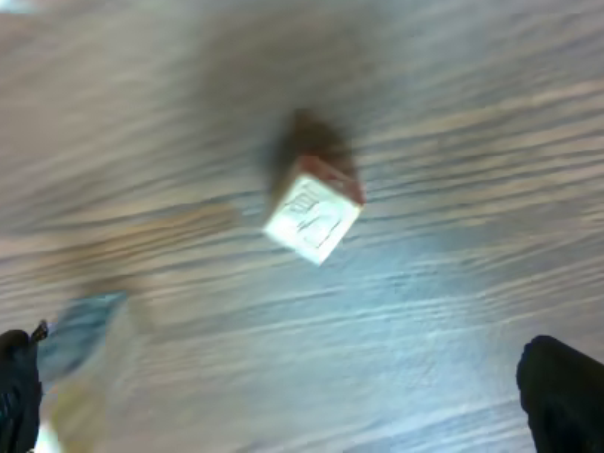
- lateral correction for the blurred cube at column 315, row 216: Right by 0.9 cm
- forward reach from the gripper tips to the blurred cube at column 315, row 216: 9.9 cm
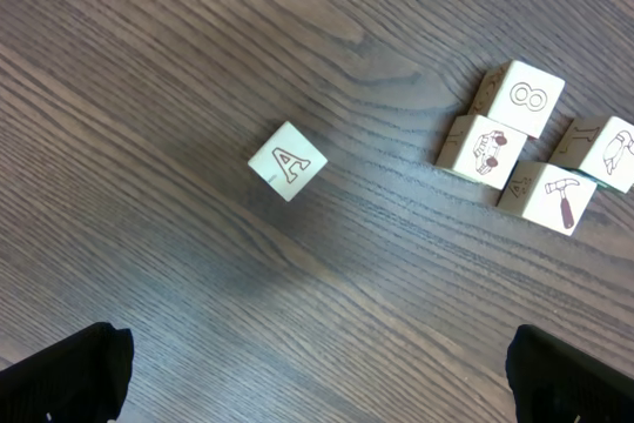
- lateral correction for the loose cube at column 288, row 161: Left by 0.8 cm
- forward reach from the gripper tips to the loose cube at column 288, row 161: 11.5 cm
